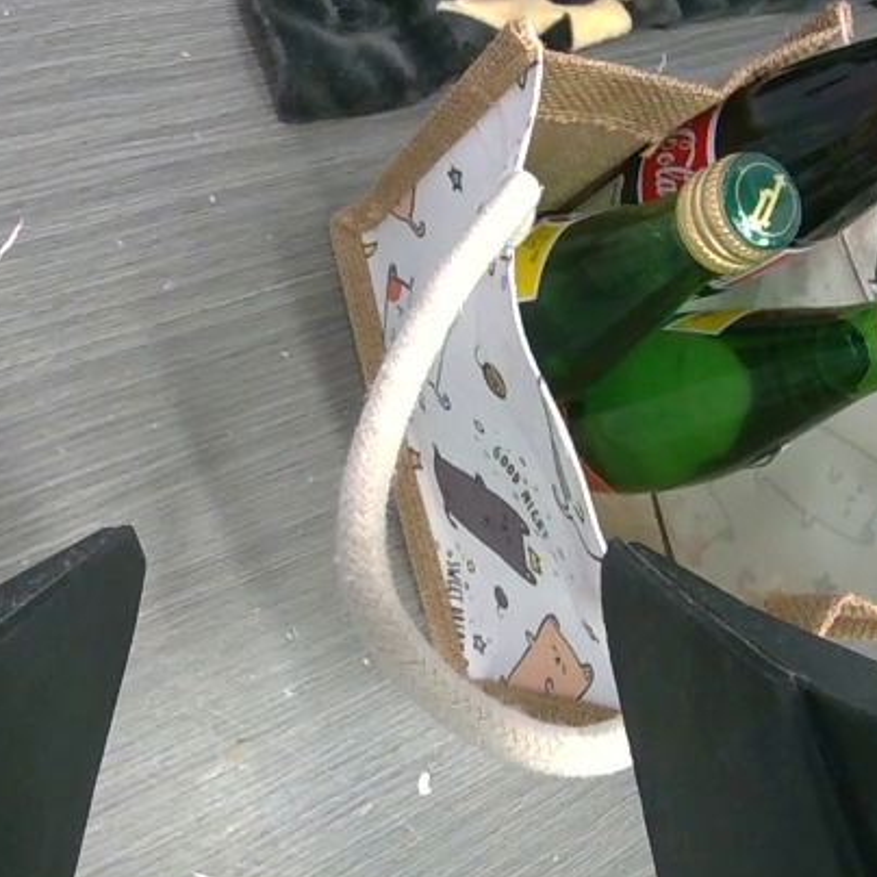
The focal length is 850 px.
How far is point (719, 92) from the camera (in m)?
0.252
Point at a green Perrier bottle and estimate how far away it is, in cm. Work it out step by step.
Position in the image: (717, 389)
Endpoints: (753, 311), (805, 430)
Size in the image = sqrt((805 - 753)**2 + (430 - 311)**2) = 130 px
Actual size ~ 4.3 cm
Distance = focal length * actual size / size in the image = 850 * 4.3 / 130 = 28.1 cm
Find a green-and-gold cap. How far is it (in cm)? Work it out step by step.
Position in the image: (741, 205)
Endpoints: (684, 243), (794, 182)
Size in the image = sqrt((794 - 684)**2 + (243 - 182)**2) = 126 px
Actual size ~ 3.0 cm
Distance = focal length * actual size / size in the image = 850 * 3.0 / 126 = 20.2 cm
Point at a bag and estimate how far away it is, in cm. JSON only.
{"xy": [504, 526], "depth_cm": 29.7}
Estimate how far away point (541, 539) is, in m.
0.268
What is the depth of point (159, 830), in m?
0.314
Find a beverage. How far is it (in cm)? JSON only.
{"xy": [852, 118], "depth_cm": 22.6}
